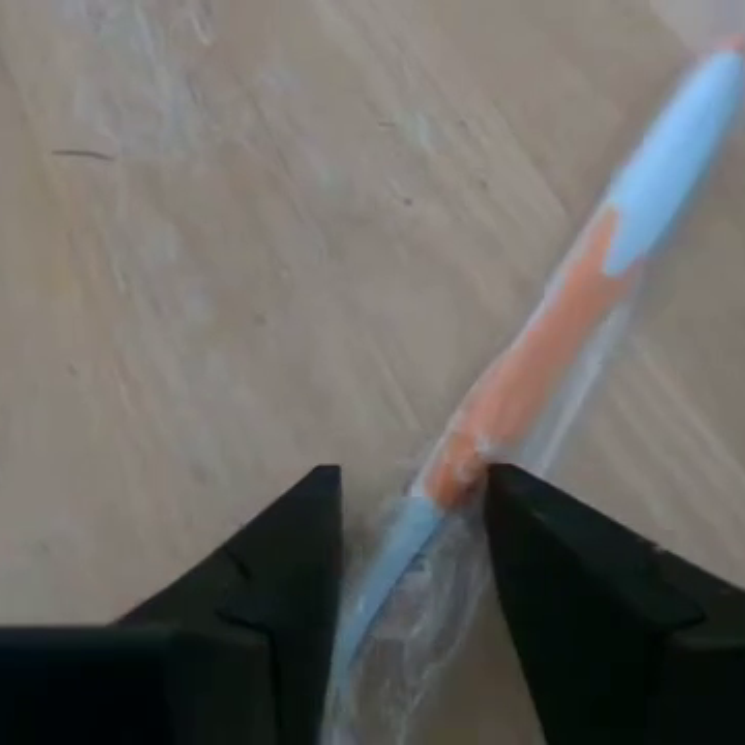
<question>Looking at this frame, should the TCP go left to align with the toothbrush?</question>
<answer>No</answer>
